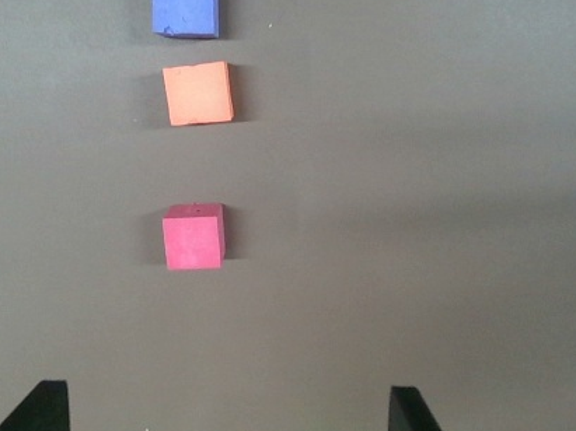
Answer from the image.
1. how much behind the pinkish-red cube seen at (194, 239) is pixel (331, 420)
Approx. 5.1in
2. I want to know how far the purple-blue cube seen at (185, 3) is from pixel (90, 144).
Approx. 7.9in
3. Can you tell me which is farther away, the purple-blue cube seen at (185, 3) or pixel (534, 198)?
Pixel (534, 198)
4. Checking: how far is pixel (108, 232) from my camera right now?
Approx. 25.2in
